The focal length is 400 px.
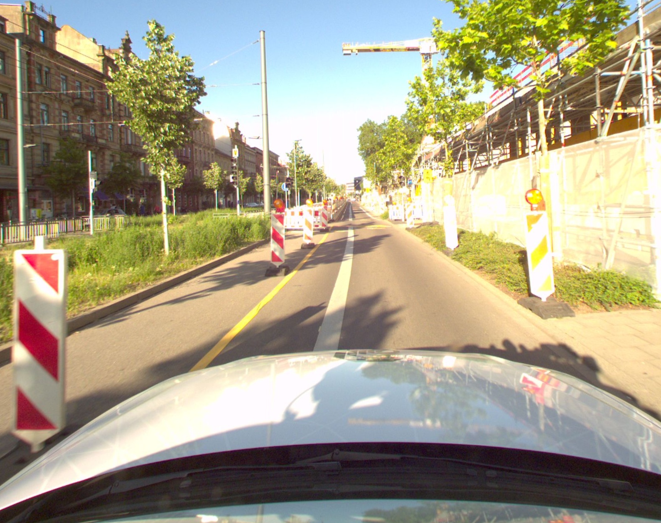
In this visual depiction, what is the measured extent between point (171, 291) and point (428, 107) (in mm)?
11431

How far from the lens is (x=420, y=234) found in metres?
16.5

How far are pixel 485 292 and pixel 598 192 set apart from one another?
234cm

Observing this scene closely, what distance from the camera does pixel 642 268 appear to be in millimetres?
5283

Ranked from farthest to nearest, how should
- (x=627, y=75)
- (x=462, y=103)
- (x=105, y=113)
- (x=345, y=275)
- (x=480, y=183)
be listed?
(x=105, y=113)
(x=462, y=103)
(x=480, y=183)
(x=345, y=275)
(x=627, y=75)

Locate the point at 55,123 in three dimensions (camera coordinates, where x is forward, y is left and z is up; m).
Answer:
(40.75, 27.22, 13.65)

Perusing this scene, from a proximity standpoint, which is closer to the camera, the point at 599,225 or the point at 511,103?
the point at 599,225

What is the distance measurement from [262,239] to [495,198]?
8322 mm

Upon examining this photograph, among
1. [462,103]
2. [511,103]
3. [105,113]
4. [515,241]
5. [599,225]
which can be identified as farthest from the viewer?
[105,113]

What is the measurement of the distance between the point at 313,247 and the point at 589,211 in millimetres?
8275

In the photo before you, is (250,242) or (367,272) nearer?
(367,272)

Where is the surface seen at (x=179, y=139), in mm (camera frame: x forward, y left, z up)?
(10580, 3961, 3187)

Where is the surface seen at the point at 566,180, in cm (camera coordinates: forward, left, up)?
(684, -427, 142)

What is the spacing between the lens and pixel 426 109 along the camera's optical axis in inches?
566

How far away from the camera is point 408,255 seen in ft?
35.2

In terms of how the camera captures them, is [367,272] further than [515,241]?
No

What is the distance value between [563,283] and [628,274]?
2.73 ft

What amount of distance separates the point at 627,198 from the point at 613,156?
0.63 meters

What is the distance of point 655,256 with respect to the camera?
4.89 m

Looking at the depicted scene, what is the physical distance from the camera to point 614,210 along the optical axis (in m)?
5.52

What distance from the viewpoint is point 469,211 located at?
1341cm

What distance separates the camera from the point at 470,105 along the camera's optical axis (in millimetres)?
14225

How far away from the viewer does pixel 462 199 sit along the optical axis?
556 inches
